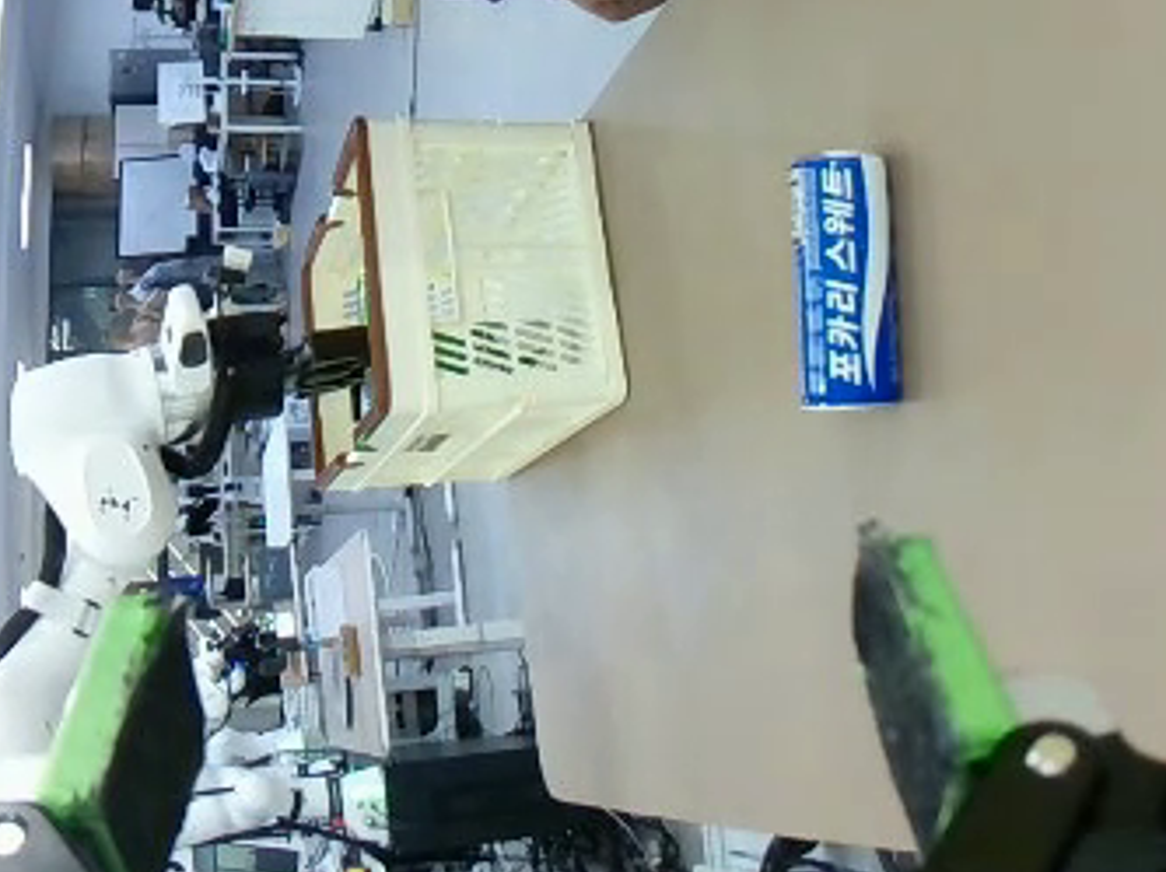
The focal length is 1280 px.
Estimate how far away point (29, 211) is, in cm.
476.5
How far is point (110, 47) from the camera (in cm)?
484.9
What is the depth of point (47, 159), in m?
4.784
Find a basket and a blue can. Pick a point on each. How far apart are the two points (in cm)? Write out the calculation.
Basket: pixel (456, 250), depth ≈ 83.4 cm
Blue can: pixel (845, 267), depth ≈ 58.3 cm
Offset across the image ≈ 19.4 cm
Depth offset = 83.4 - 58.3 = 25.1 cm
Total distance = √(offset across the image² + depth offset²) = √(19.4² + 25.1²) = 31.7 cm
